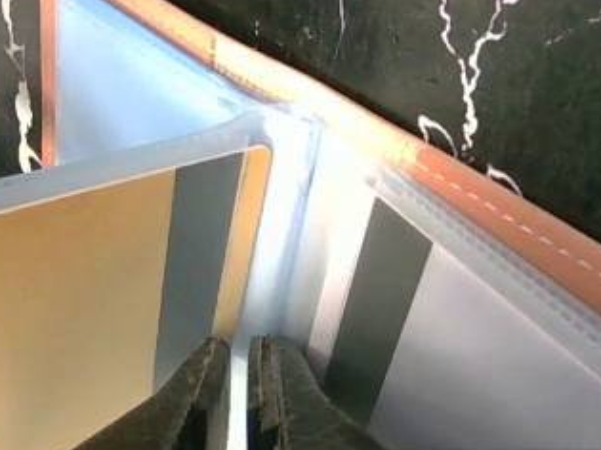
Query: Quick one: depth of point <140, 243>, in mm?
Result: The depth is 123 millimetres.
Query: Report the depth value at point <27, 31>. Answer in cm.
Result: Close to 19 centimetres.
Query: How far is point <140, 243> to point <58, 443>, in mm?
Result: I get 41 millimetres.
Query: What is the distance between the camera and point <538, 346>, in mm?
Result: 110 millimetres or so.
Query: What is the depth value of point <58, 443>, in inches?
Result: Roughly 5 inches from the viewpoint.
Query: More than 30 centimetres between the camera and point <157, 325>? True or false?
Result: false
